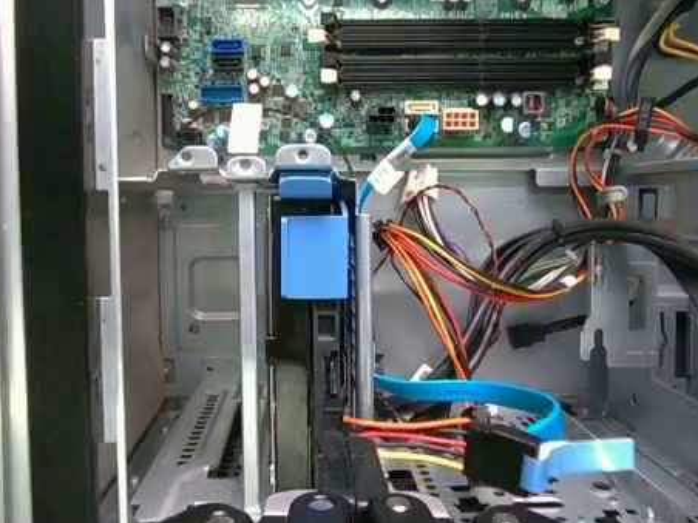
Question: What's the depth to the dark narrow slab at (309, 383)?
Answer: 20.4 cm

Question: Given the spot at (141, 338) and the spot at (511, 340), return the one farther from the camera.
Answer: the spot at (511, 340)

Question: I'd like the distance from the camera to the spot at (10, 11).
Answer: 32.8 cm

